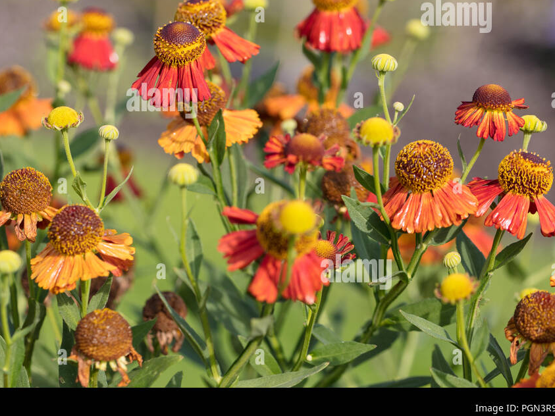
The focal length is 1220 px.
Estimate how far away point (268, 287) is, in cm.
48.3
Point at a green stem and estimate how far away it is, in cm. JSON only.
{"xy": [197, 289], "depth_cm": 53.9}
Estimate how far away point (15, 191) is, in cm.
53.6
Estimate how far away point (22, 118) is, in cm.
73.7
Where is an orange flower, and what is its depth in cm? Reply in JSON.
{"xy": [273, 255], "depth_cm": 48.8}
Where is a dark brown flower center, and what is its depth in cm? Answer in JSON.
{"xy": [104, 336], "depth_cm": 50.7}
